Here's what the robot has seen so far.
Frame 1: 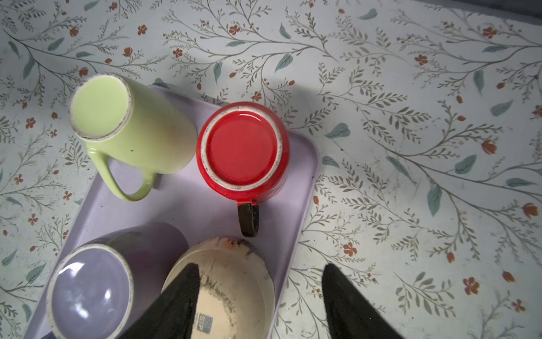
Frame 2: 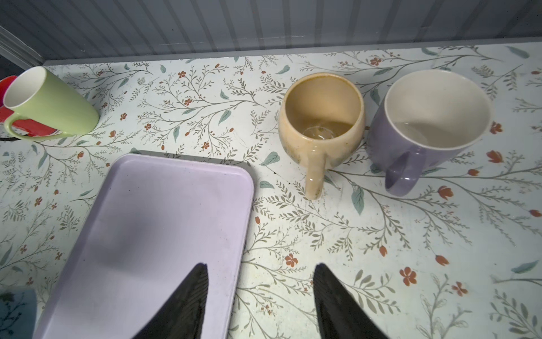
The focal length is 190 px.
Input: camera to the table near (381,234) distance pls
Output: around 0.227 m
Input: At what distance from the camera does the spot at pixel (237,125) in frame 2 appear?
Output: around 0.327 m
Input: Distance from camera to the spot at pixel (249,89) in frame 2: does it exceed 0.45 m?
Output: no
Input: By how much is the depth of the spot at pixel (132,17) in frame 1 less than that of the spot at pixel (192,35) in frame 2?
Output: 0.113 m
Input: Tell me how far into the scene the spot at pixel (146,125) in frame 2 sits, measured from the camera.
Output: around 0.372 m
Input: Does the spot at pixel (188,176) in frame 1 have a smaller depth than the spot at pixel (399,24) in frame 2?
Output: yes
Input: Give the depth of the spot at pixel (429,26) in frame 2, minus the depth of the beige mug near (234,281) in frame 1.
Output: 0.164 m
